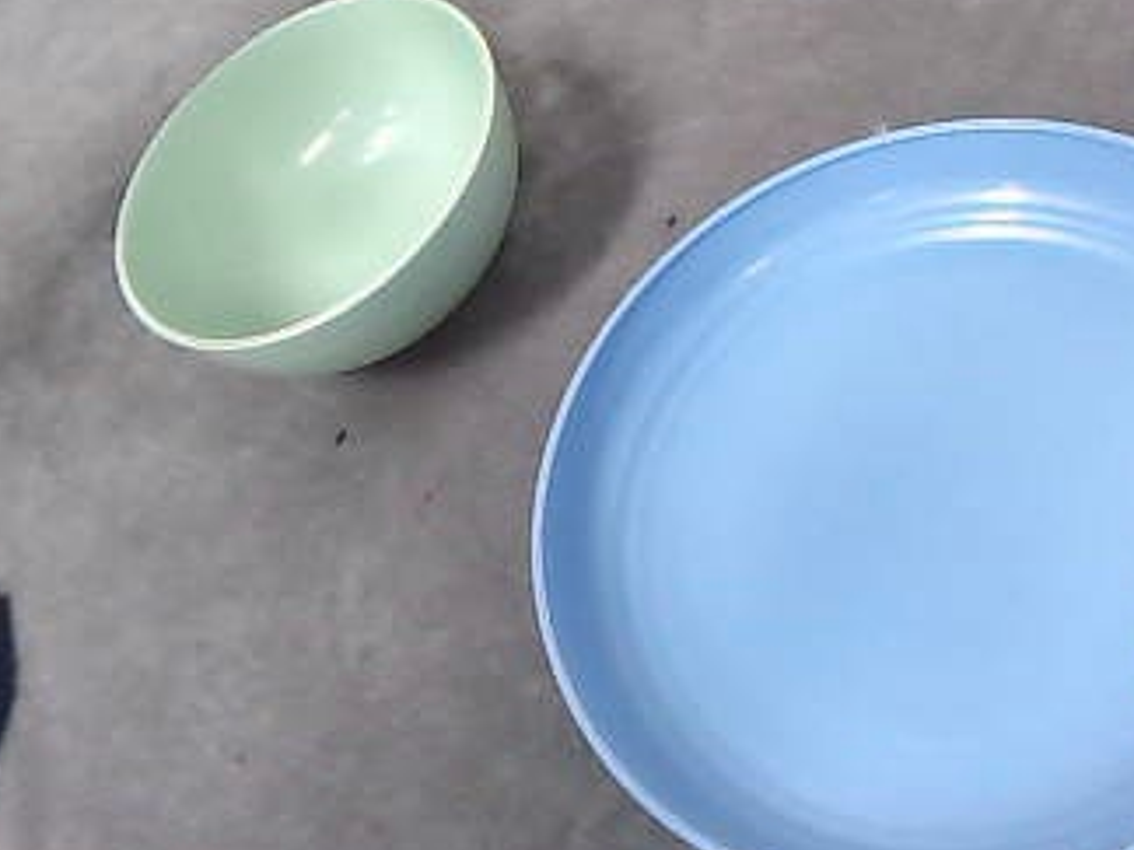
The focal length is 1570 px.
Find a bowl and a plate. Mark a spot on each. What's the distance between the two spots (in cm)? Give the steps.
Bowl: at (316, 187), depth ≈ 55.1 cm
Plate: at (964, 501), depth ≈ 38.1 cm
Difference across the image ≈ 20.3 cm
Depth difference = 55.1 - 38.1 = 17.0 cm
Distance = √(difference across the image² + depth difference²) = √(20.3² + 17.0²) = 26.5 cm
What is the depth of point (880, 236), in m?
0.426
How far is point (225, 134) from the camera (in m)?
0.545
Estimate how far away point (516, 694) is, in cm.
40.8
